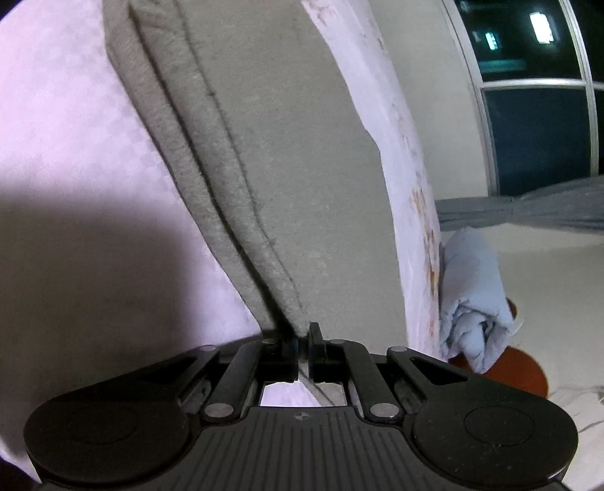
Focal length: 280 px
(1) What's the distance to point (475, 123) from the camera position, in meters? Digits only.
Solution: 1.28
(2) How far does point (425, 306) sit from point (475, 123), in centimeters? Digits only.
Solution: 136
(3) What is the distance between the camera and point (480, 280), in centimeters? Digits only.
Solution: 93
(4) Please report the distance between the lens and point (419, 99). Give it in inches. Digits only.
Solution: 52
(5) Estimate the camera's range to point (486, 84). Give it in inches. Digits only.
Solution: 44
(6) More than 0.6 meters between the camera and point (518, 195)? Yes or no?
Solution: yes
